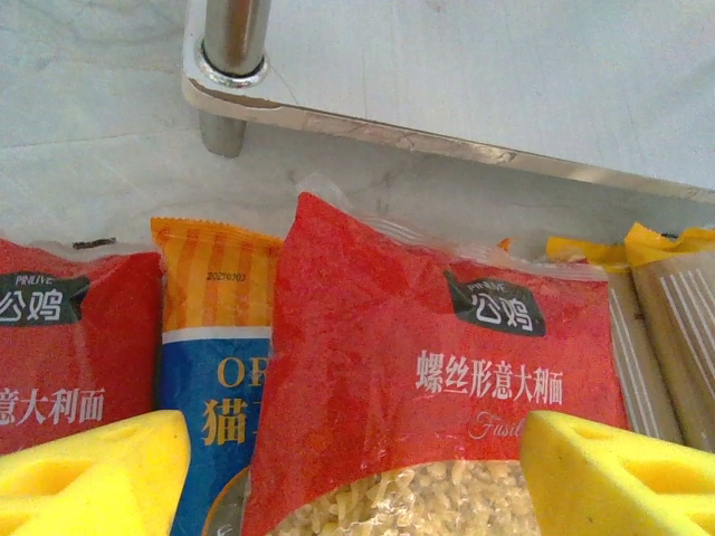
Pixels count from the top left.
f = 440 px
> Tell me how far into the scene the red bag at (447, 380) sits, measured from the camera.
14.9 centimeters
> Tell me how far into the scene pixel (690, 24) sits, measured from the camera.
34.2 centimeters
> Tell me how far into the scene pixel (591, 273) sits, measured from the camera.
23.1 centimeters
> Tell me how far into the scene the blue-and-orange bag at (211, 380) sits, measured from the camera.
17.1 centimeters
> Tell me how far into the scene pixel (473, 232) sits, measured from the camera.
29.0 centimeters
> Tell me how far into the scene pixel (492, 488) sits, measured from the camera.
15.6 centimeters
